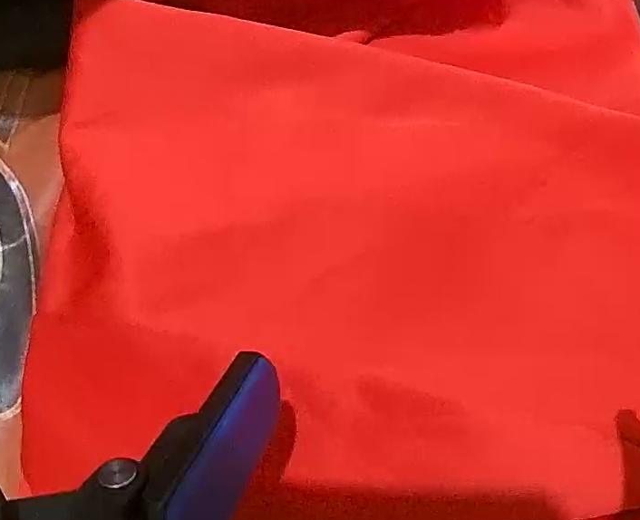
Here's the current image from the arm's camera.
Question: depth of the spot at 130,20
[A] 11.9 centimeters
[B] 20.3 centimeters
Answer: B

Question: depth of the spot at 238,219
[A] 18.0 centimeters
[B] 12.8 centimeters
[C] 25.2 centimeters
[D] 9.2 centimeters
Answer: A

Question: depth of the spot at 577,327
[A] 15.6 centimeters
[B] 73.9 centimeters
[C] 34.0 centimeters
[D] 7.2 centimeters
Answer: A

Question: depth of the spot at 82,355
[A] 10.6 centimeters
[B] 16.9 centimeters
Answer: B

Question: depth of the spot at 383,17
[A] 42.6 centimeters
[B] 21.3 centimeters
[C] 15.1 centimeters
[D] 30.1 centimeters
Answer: B

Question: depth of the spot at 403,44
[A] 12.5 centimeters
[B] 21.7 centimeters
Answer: B

